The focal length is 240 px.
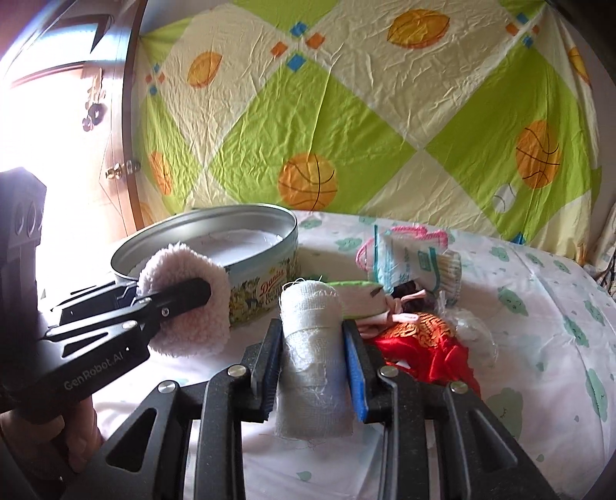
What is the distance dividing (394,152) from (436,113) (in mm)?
127

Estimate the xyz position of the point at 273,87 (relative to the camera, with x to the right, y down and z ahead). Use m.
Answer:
(-0.085, -0.404, 0.423)

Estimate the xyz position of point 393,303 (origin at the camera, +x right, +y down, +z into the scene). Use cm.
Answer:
(6.1, 2.9, 16.5)

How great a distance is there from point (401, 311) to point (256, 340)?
0.125 meters

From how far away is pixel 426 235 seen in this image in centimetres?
22.4

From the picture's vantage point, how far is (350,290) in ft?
0.537

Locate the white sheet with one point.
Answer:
(539, 327)

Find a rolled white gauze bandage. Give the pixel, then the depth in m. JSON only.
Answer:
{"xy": [314, 357], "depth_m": 0.091}

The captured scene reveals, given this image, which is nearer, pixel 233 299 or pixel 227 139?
pixel 233 299

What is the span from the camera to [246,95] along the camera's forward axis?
450mm

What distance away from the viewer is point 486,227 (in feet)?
1.349

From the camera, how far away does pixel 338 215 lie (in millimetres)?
534

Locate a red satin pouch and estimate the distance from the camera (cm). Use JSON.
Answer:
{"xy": [427, 346], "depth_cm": 12.2}

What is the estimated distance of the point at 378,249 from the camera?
0.187m

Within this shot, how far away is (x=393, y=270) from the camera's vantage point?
7.17 inches

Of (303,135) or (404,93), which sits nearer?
(404,93)

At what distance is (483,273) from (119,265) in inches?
20.37

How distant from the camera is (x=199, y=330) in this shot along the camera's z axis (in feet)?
0.447

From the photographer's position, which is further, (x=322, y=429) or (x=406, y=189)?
(x=406, y=189)

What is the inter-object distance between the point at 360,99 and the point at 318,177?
0.652 ft
